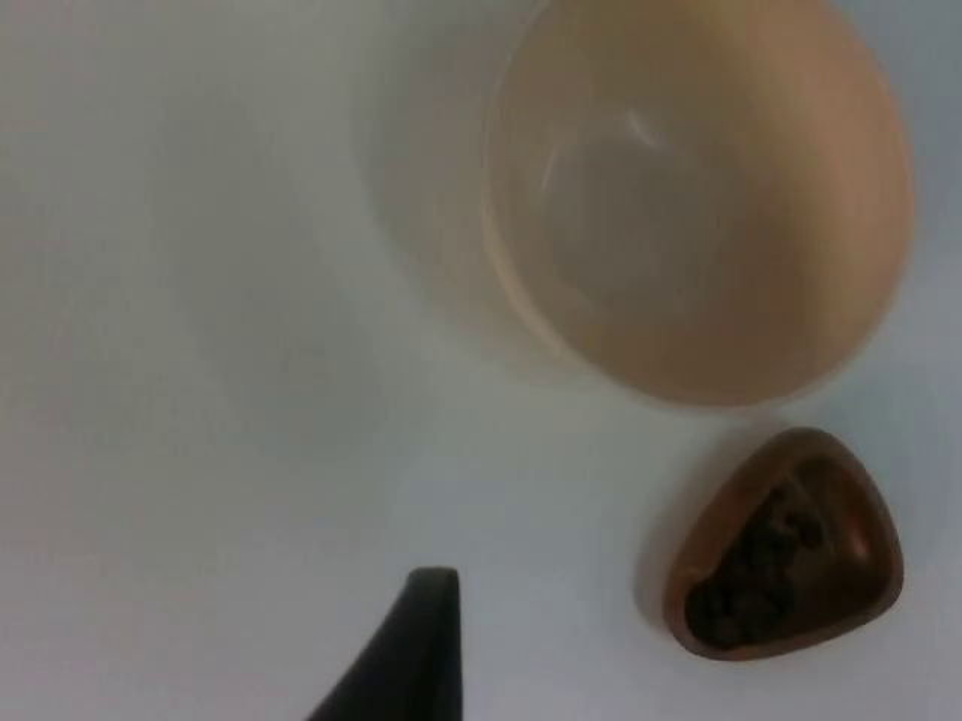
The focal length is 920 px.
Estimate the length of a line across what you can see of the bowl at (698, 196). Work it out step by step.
Physical size ~ 13.7 cm
Edge pixels: (486, 203), (913, 203)
Size in the image = 913 - 486 = 427 px
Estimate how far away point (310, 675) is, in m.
0.306
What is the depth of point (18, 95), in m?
0.297
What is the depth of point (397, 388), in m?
0.320
